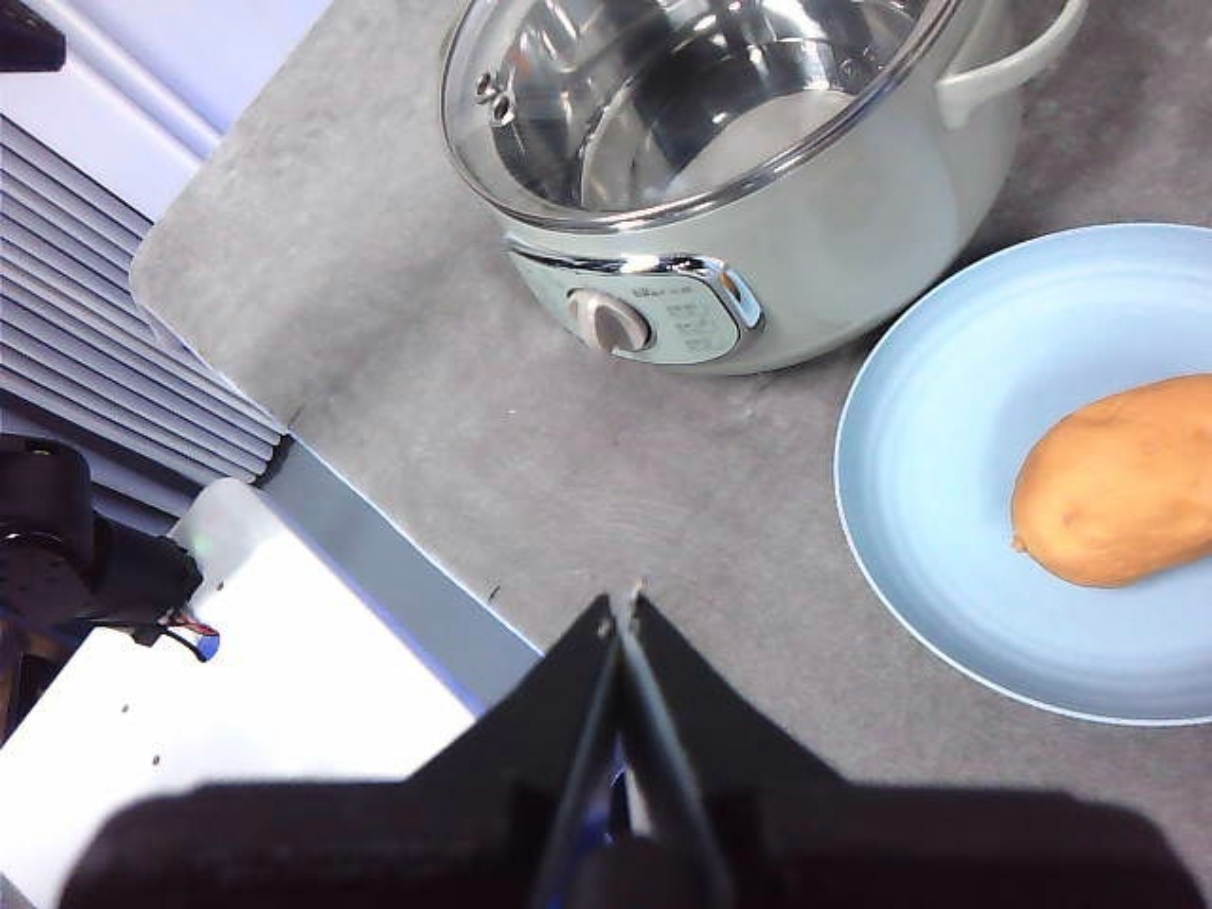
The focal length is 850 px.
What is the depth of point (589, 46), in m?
0.450
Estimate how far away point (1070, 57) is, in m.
0.424
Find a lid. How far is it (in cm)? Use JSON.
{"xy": [599, 114], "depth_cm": 46.8}
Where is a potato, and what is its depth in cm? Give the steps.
Location: (1112, 491)
Edges: (1111, 396), (1111, 586)
Size in the image = 586 - 396 = 190 px
Actual size ~ 6.6 cm
Depth = focal length * actual size / size in the image = 850 * 6.6 / 190 = 29.5 cm
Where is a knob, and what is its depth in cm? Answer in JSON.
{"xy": [608, 322], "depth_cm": 36.7}
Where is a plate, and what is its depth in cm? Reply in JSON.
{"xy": [1074, 317], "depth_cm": 36.2}
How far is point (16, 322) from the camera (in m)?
1.286
